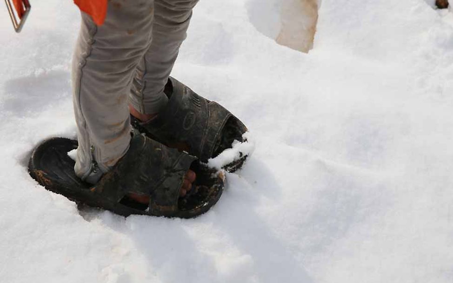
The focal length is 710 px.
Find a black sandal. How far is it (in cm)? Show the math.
Position in the image: (130, 178)
Edges: (28, 166), (222, 190)
Size in the image = √((222 − 28)² + (190 − 166)²) = 195 px
Physical size ≈ 24.5 cm
Depth = focal length × physical size ÷ size in the image = 710 × 24.5 ÷ 195 = 89.2 cm
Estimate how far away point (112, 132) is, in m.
0.81
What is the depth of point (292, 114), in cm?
105.1
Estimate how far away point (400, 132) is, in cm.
104.2
